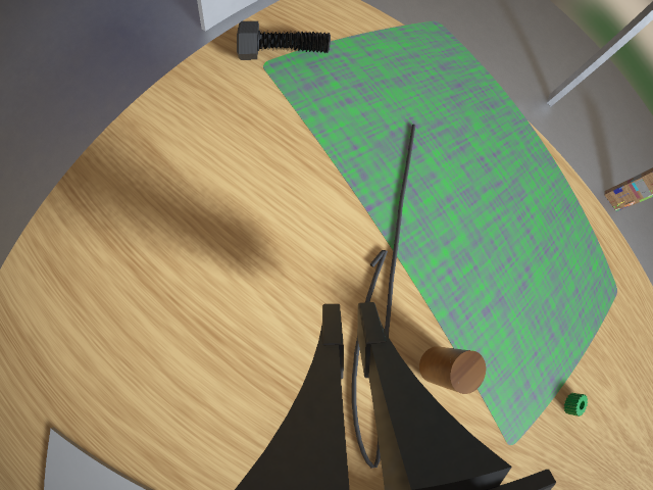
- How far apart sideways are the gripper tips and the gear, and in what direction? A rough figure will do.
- It comes to 22 cm to the right.
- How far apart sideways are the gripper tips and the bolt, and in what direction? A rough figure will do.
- It comes to 5 cm to the left.
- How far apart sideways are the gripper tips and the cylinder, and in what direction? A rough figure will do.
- It comes to 6 cm to the right.
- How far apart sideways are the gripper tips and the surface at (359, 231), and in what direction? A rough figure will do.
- It comes to 1 cm to the right.
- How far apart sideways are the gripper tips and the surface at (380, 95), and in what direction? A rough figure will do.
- It comes to 3 cm to the right.
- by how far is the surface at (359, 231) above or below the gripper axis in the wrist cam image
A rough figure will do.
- You need 3 cm up.
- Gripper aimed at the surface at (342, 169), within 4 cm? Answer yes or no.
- no
